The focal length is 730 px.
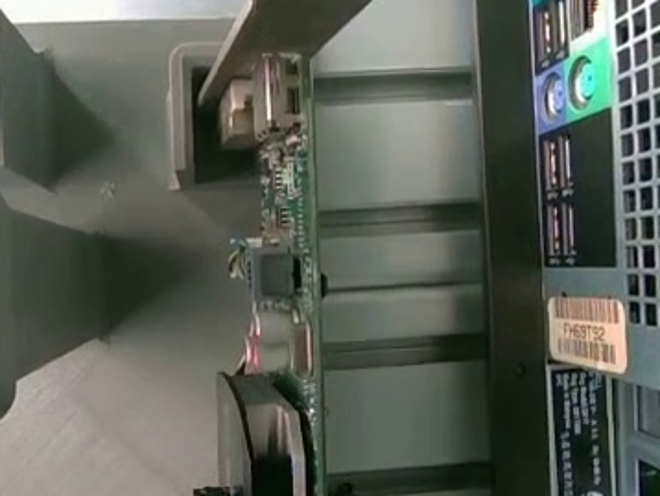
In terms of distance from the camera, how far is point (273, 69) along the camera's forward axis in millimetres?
133

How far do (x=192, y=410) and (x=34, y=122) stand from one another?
0.09m

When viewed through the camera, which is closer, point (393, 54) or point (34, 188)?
point (34, 188)

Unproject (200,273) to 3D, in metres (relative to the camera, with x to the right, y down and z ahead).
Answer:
(-0.038, 0.008, 0.210)

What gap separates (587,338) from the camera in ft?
0.62

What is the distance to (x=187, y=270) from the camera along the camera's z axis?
210 millimetres

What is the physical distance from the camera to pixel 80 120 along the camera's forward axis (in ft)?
0.68

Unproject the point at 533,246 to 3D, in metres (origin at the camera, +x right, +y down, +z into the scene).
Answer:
(0.056, 0.000, 0.210)

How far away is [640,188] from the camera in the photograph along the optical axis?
0.16 meters

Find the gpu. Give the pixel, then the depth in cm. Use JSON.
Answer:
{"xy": [281, 448], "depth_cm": 13.5}

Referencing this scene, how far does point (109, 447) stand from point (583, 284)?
5.40 inches

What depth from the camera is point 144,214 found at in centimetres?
20.8

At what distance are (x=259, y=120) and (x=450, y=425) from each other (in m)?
0.12

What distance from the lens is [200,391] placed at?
8.25 inches

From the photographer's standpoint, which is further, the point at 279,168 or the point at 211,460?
the point at 211,460

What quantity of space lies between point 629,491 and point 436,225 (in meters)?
0.09

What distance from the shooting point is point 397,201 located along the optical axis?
0.22 meters

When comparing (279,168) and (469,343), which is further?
(469,343)
